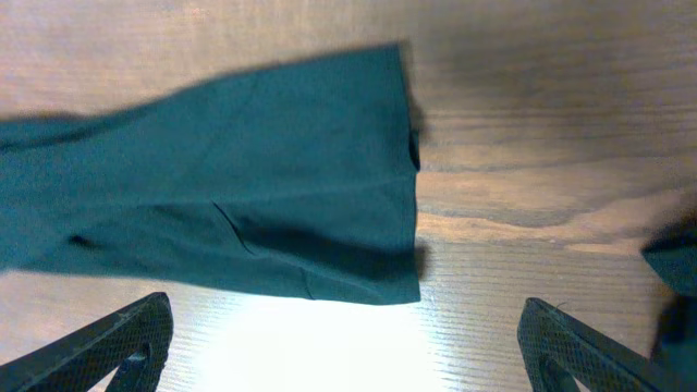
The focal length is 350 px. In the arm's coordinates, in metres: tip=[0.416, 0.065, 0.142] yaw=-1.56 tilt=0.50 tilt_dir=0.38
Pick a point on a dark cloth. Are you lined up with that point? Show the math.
Dark cloth: pixel (233, 186)
Spot straight below the gripper: (388, 253)
Gap right in the image: about -0.113 m
Gap up in the image: about 0.046 m
Image right, in the arm's axes = (cos(yaw), sin(yaw)) = (cos(-1.56), sin(-1.56)) = (0.011, -1.000)
Image up, in the arm's axes = (-sin(yaw), cos(yaw)) = (1.000, 0.011)
Move = gap right * image right + gap up * image up = -0.113 * (0.011, -1.000) + 0.046 * (1.000, 0.011) = (0.045, 0.114) m
Target = tip + move = (0.416, 0.065) + (0.045, 0.114) = (0.461, 0.179) m
Distance to move = sqrt(0.045^2 + 0.114^2) = 0.123 m
Lined up (within 0.02 m)? 0.123 >= 0.02, so no
